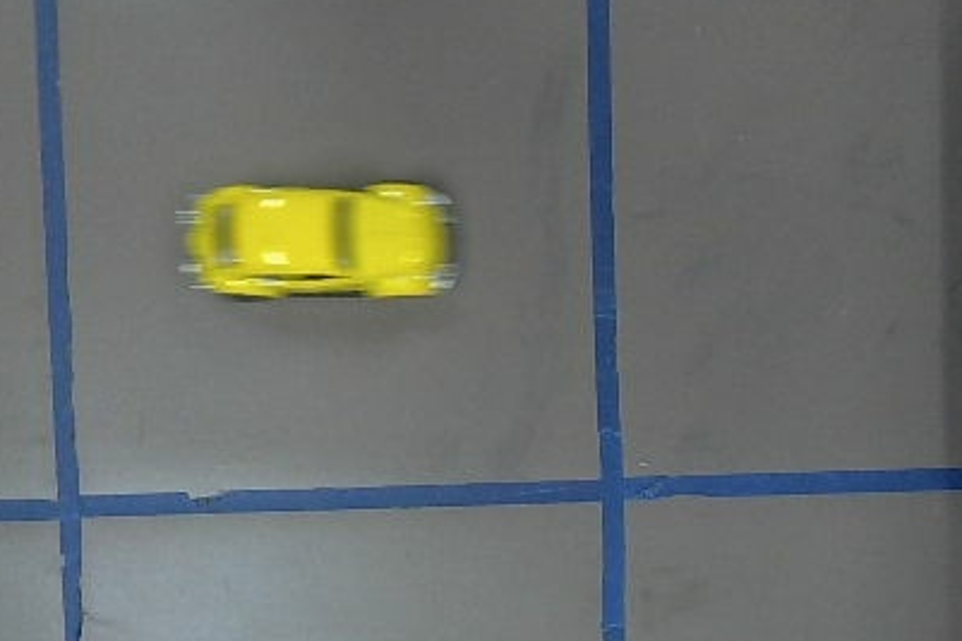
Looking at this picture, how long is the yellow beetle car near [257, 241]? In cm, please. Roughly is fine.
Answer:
12 cm
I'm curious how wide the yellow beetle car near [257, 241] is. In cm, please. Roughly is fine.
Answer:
4 cm
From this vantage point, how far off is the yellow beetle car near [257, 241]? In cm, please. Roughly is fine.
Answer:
47 cm
